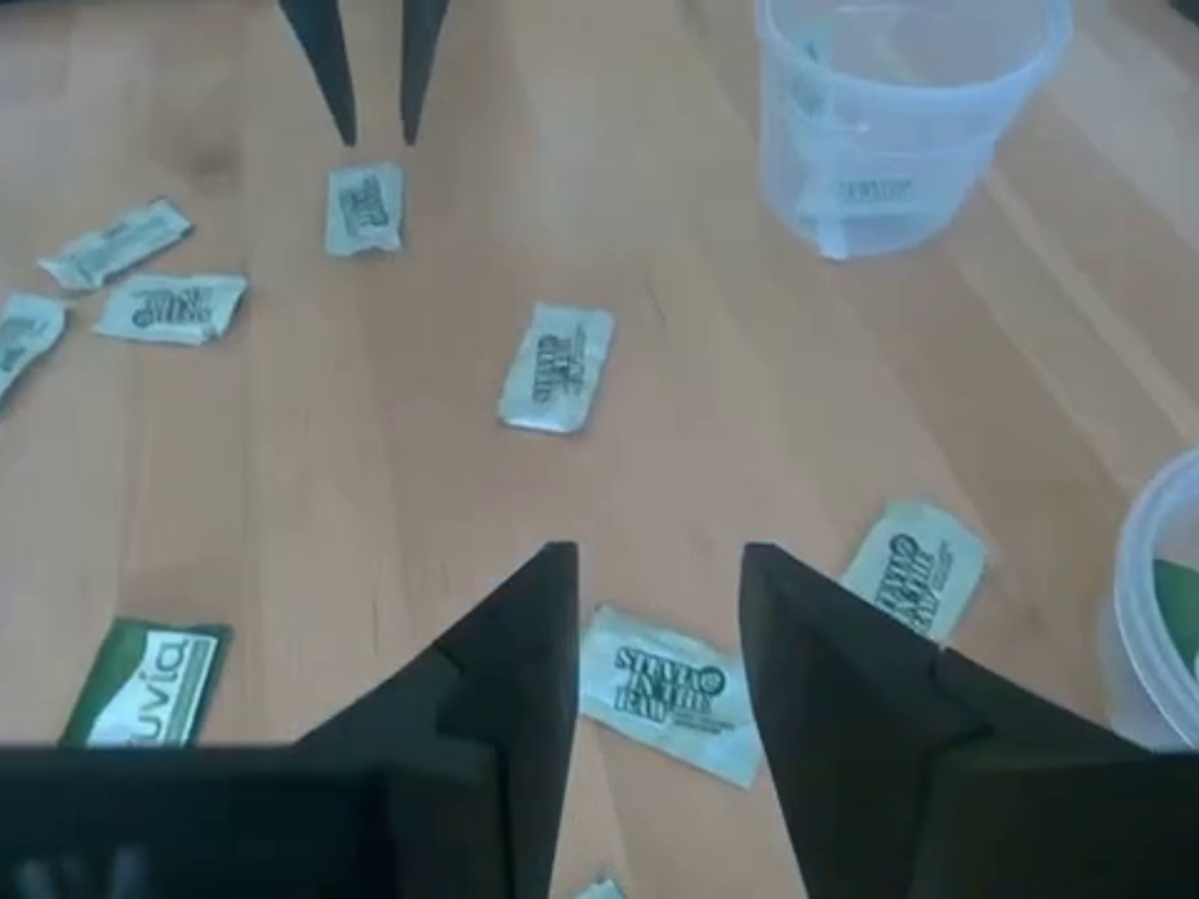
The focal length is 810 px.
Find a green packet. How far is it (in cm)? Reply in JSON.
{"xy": [143, 692], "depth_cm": 24.5}
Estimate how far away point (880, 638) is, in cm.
7.4
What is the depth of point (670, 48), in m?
0.419
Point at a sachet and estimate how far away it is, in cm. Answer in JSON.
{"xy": [668, 692], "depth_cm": 23.8}
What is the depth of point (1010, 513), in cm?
26.4
